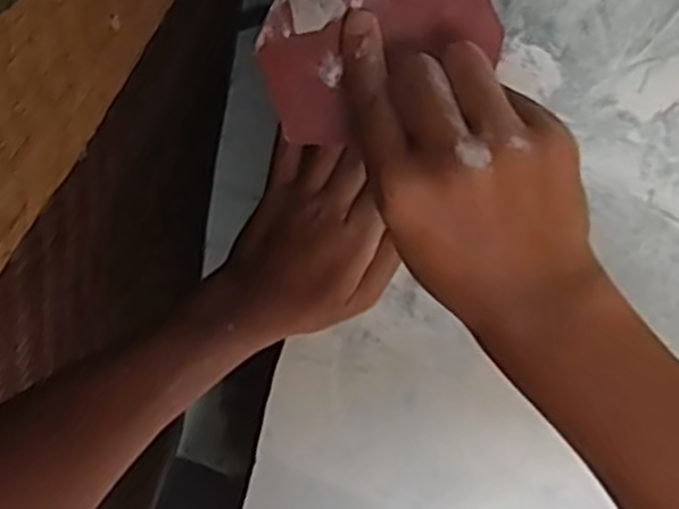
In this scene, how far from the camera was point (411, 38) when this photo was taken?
353 mm

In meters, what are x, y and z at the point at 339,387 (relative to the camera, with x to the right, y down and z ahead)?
(-0.005, 0.094, 0.616)

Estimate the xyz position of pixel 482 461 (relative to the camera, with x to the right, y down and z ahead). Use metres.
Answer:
(0.098, 0.149, 0.659)

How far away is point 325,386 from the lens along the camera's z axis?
61.8cm

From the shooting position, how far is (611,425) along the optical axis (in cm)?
33.8

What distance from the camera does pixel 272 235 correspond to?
48.1 cm

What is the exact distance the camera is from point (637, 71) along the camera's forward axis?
0.399 metres

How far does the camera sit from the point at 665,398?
0.335 metres

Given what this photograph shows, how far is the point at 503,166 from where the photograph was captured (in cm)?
30.8

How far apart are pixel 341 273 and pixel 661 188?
0.165 m

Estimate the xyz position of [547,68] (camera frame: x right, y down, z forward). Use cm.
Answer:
(9.6, -9.0, 40.4)

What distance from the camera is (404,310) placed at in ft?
1.799

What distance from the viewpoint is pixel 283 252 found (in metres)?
0.472
